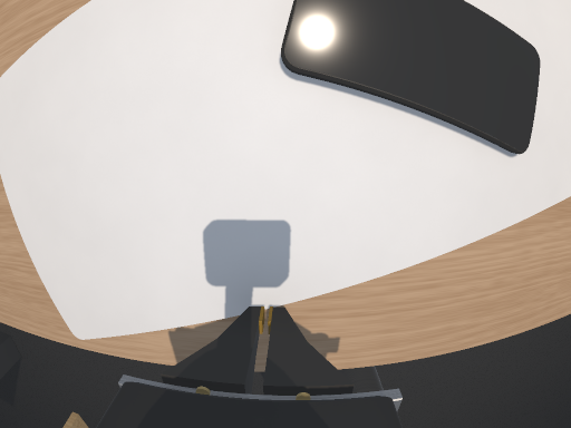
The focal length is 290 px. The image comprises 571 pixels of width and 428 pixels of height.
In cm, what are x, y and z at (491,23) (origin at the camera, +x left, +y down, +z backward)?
(-11.3, -10.4, -10.3)

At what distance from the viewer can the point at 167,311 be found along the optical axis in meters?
0.16

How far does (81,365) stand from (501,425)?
103.87 inches

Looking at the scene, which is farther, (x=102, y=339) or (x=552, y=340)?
(x=552, y=340)

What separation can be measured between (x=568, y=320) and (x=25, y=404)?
373.8cm

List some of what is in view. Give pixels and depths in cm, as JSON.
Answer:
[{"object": "phone", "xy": [422, 60], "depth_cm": 11.1}]

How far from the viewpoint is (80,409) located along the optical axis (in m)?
1.10

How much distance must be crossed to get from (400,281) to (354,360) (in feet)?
0.21

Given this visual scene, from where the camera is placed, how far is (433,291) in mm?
157

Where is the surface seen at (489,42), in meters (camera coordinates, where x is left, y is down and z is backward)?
(-0.110, -0.092, -0.106)

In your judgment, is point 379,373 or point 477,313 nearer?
point 477,313

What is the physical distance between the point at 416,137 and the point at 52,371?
182.9 centimetres

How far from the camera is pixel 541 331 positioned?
0.95 metres

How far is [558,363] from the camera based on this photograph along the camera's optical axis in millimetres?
1064

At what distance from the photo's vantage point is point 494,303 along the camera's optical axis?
0.532 ft

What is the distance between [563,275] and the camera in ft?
0.52

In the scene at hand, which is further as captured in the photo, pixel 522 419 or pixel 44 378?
pixel 522 419

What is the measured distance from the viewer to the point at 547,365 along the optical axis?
41.27 inches
